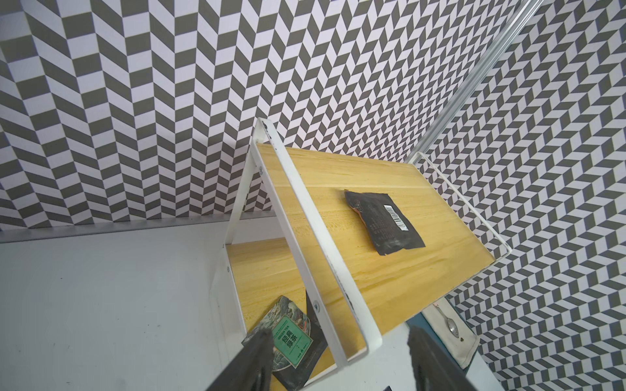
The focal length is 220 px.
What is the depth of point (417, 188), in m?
0.34
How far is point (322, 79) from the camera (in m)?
0.43
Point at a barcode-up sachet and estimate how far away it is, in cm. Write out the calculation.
Pixel: (388, 207)
Edge pixels: (386, 205), (405, 230)
Size in pixels = sqrt((405 - 386)^2 + (230 - 205)^2) = 31 px
True size: about 3.5 cm
Distance from the camera = focal length * true size / size in pixels = 220 * 3.5 / 31 = 24.8 cm
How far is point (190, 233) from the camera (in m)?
0.47
